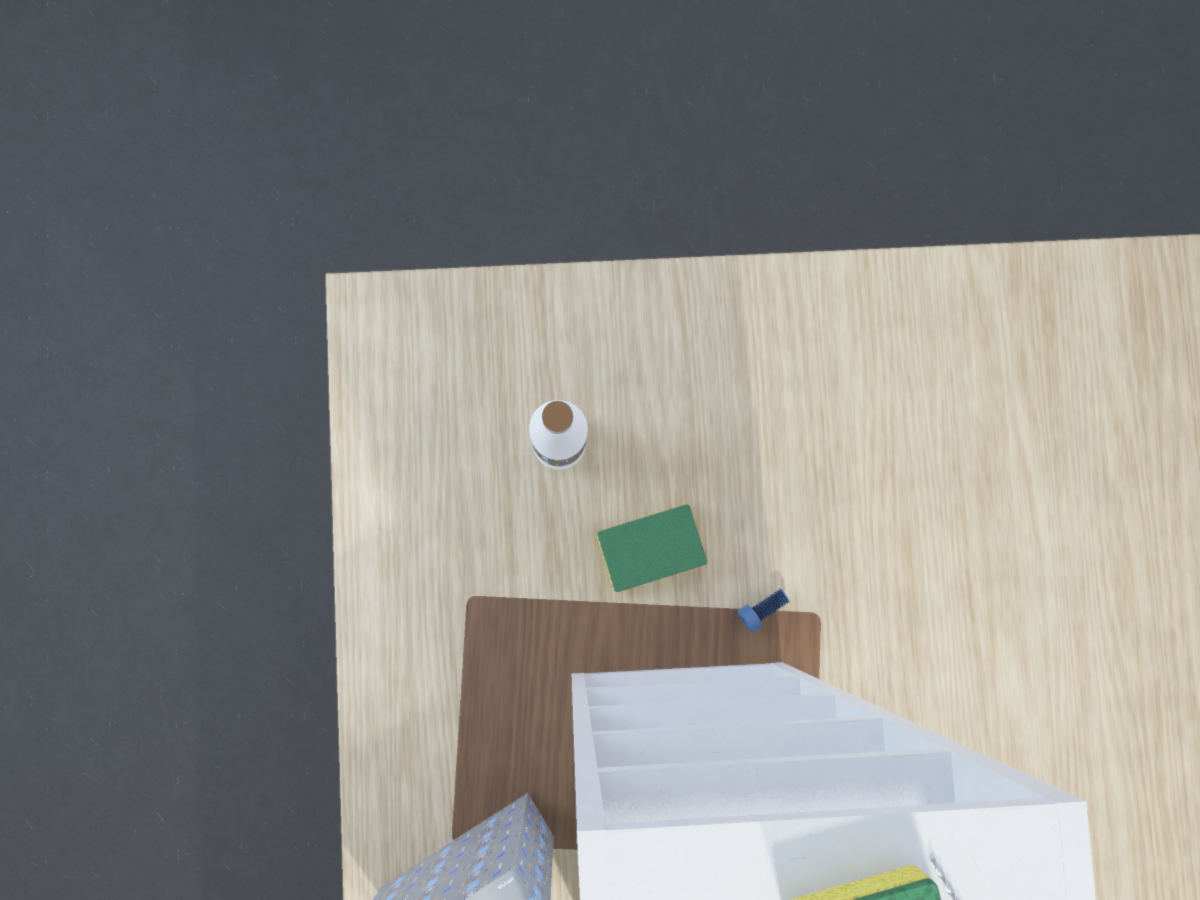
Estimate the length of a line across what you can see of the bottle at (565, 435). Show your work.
True size ≈ 5.7 cm
Edges: (530, 435), (586, 435)
Size in the image = 586 - 530 = 56 px
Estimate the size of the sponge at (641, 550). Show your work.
True size ≈ 11.1 cm
Edges: (605, 562), (698, 533)
Size in the image = sqrt((698 - 605)^2 + (562 - 533)^2) = 97 px
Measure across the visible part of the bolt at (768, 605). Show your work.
True size ≈ 5.9 cm
Edges: (743, 622), (785, 594)
Size in the image = sqrt((785 - 743)^2 + (622 - 594)^2) = 50 px
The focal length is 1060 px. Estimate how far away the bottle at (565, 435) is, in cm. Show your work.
Depth = focal length * true size / size in the image = 1060 * 5.7 / 56 = 107.9 cm
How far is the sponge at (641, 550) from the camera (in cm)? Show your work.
Depth = focal length * true size / size in the image = 1060 * 11.1 / 97 = 121.3 cm
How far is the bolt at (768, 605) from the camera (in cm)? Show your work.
Depth = focal length * true size / size in the image = 1060 * 5.9 / 50 = 125.1 cm
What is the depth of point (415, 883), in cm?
107.2
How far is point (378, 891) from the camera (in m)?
1.147
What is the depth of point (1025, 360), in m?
1.255
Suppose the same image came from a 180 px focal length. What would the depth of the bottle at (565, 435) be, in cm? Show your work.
Depth = focal length * true size / size in the image = 180 * 5.7 / 56 = 18.3 cm
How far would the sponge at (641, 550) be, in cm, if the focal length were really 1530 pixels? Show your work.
Depth = focal length * true size / size in the image = 1530 * 11.1 / 97 = 175.1 cm
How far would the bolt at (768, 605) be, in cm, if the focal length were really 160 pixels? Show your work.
Depth = focal length * true size / size in the image = 160 * 5.9 / 50 = 18.9 cm
